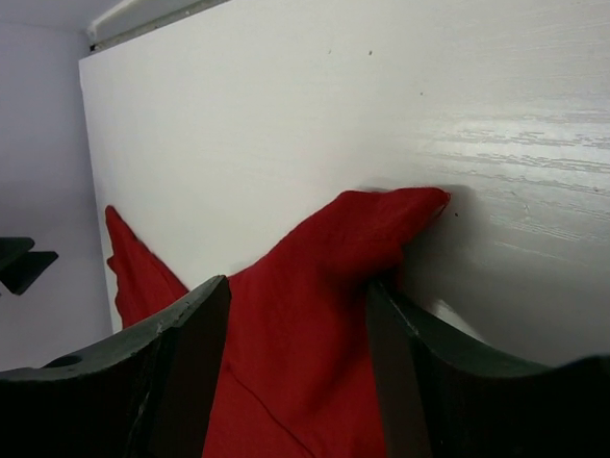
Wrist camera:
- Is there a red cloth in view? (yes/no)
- Yes
